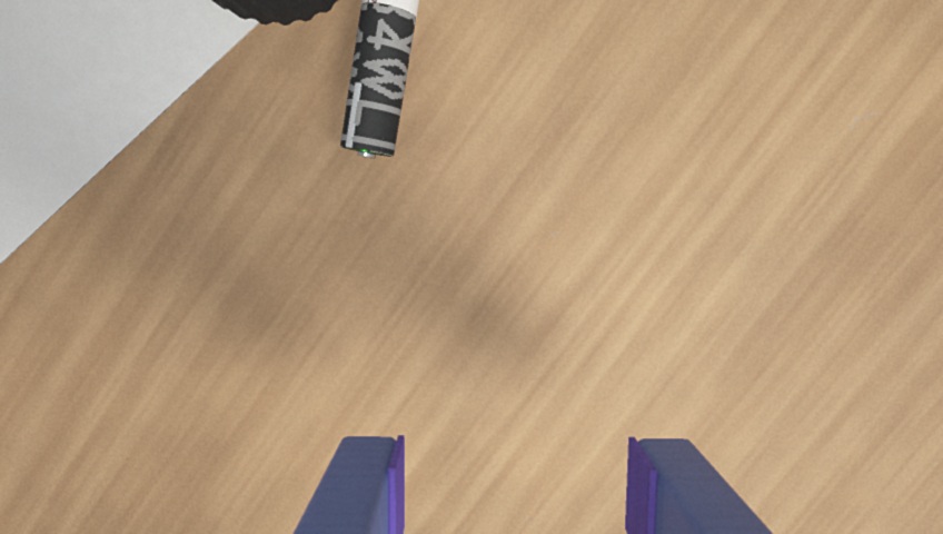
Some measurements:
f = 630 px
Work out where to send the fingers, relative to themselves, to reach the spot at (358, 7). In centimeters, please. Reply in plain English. The fingertips need to go 3.9 cm left, 10.8 cm up and 5.3 cm forward.
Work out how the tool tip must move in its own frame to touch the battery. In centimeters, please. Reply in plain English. Move 3.2 cm left, 8.8 cm up and 3.9 cm forward.
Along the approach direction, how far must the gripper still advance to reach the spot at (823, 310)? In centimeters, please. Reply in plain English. 5.1 cm forward.
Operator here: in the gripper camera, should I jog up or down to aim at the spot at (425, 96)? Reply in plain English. Nudge it up.
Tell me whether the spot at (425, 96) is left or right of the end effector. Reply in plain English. The spot at (425, 96)? left.
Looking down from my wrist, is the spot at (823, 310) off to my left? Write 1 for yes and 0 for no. 0
